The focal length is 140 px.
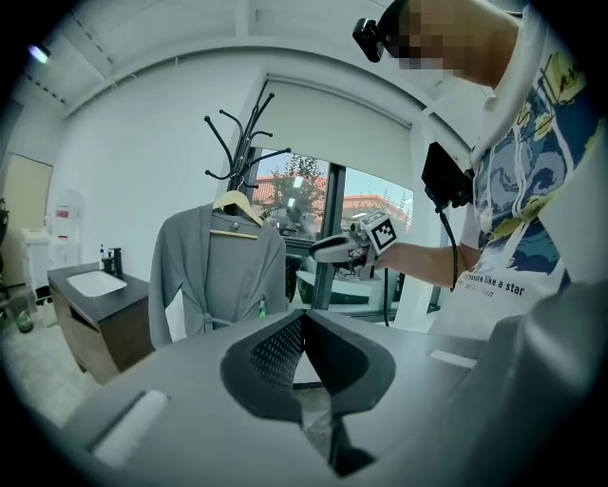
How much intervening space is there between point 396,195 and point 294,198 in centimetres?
98.5

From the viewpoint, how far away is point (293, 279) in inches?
43.88

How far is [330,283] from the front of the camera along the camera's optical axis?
105.2 centimetres

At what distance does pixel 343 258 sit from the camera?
0.311 meters

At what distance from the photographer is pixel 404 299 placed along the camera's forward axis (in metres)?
1.120

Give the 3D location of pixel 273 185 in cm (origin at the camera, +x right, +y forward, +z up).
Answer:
(-23.8, 103.5, 42.4)

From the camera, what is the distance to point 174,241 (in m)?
0.356

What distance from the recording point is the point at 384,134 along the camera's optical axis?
1057 millimetres

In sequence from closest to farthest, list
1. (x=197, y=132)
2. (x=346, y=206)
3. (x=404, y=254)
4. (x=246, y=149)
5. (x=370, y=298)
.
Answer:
(x=404, y=254), (x=246, y=149), (x=197, y=132), (x=346, y=206), (x=370, y=298)

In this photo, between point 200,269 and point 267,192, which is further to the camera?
point 267,192

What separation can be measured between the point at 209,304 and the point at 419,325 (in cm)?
163.4

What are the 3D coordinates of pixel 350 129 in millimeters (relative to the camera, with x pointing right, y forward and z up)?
(381, 991, 936)

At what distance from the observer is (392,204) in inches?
47.65

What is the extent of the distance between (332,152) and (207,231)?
990 millimetres

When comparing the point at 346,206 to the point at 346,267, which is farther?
the point at 346,206

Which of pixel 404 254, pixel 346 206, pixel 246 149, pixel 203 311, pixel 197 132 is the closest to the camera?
pixel 404 254

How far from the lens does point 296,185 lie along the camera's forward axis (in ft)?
3.479

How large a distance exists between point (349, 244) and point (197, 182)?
0.880m

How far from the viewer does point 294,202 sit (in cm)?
106.5

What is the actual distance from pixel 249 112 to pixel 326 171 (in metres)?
0.762

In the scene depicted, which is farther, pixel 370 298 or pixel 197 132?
pixel 370 298

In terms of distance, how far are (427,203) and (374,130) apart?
0.801 meters

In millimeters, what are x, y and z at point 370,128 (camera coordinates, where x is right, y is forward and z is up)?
(599, 1028, 1019)
